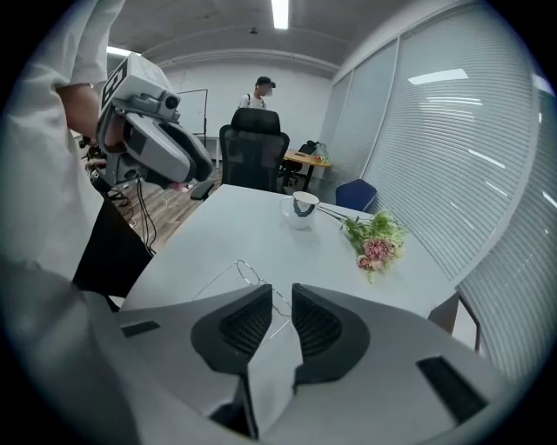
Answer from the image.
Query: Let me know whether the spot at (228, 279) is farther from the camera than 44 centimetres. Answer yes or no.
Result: no
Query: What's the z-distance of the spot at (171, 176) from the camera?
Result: 9.5 centimetres
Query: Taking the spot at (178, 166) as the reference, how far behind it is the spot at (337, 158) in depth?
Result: 165.9 centimetres
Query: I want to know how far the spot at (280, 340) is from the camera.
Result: 15.4 centimetres
